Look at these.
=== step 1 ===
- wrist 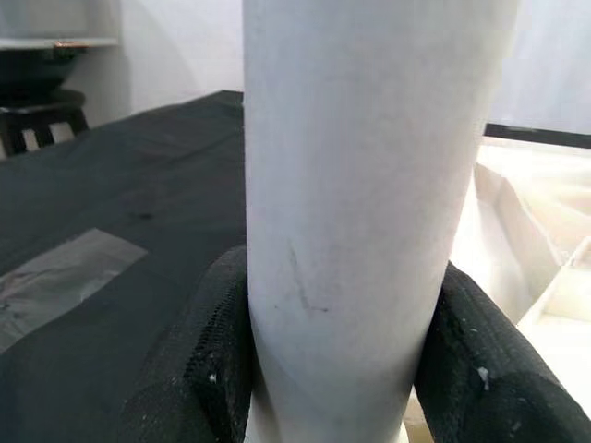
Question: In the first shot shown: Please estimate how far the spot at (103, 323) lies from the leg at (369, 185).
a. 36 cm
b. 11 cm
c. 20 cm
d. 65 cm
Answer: c

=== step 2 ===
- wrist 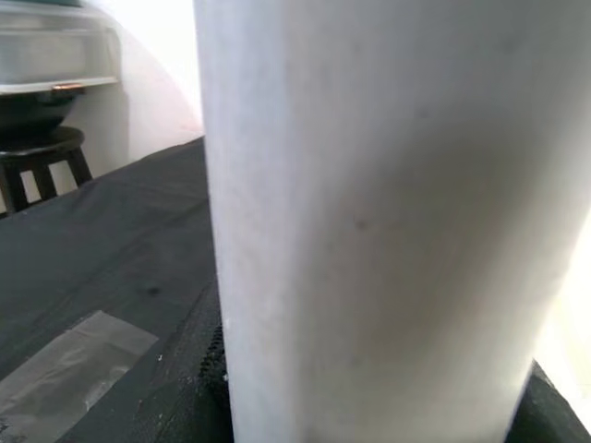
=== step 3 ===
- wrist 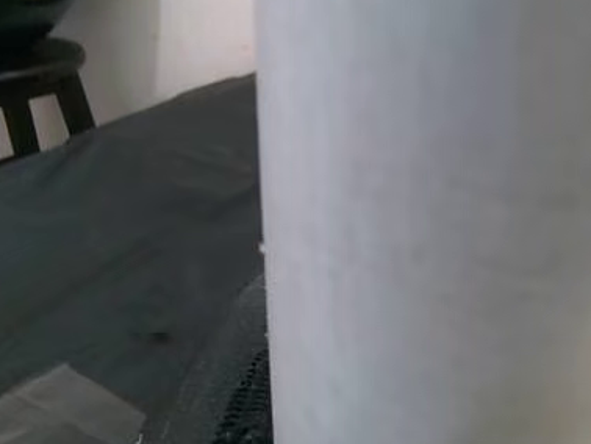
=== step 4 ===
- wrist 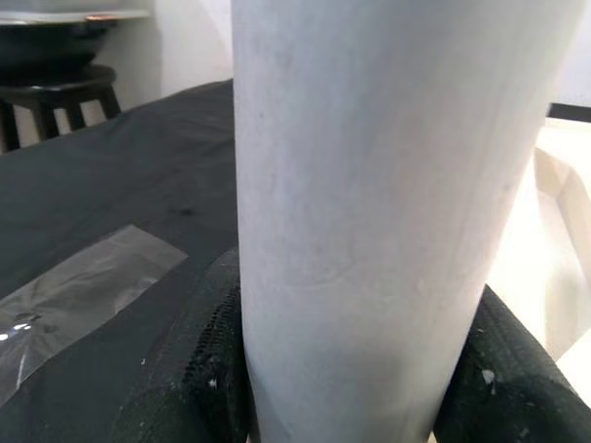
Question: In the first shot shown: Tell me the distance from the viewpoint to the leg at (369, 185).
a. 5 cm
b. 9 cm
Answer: a

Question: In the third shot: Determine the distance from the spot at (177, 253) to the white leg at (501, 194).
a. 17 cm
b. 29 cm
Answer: b

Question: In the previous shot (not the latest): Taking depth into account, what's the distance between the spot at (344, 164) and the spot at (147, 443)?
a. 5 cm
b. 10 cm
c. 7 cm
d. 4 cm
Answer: d

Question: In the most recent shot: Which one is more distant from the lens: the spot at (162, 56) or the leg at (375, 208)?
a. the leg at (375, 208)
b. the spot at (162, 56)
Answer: b

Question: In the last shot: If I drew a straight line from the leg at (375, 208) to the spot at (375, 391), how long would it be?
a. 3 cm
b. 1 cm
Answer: a

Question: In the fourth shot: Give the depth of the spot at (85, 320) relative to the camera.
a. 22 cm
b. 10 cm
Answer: a

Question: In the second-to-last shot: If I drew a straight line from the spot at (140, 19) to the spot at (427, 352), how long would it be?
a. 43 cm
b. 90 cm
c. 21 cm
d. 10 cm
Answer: b

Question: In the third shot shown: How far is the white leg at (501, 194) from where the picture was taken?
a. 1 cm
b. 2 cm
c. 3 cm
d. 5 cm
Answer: d

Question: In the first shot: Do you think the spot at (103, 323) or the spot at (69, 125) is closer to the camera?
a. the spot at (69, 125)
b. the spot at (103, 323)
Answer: b

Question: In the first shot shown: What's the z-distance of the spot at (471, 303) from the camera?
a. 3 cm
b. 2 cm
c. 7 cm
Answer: c

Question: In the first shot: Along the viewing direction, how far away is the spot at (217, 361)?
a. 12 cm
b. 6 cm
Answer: b

